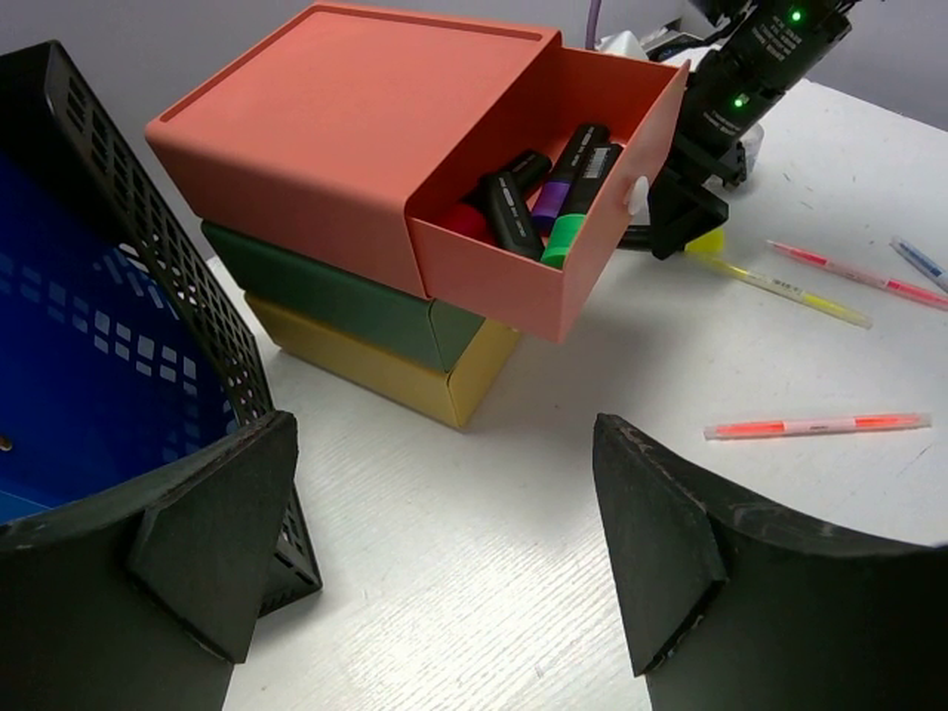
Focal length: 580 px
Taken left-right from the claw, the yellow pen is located 26.8 centimeters to the right.
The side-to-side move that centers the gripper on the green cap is 5.6 centimeters to the right.
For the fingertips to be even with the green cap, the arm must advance 17.3 centimeters.
